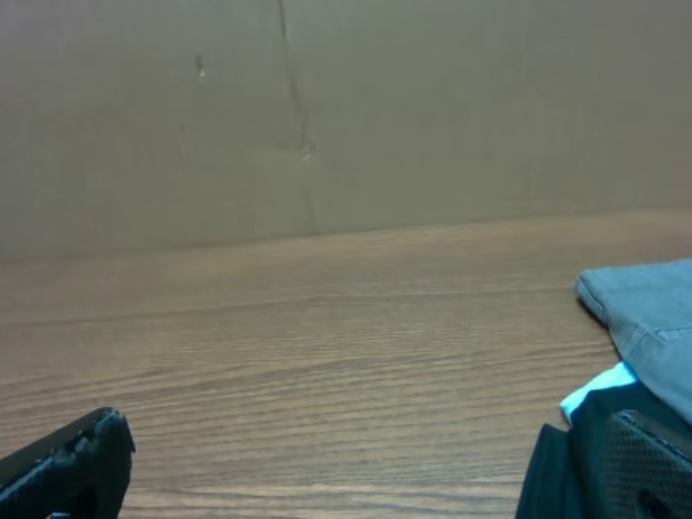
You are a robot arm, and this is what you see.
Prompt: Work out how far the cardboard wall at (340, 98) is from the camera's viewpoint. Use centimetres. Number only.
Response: 56

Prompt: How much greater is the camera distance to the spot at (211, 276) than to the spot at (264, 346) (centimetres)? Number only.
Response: 14

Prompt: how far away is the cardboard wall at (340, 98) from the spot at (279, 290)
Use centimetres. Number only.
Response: 22

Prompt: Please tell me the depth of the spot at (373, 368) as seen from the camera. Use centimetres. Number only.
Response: 40

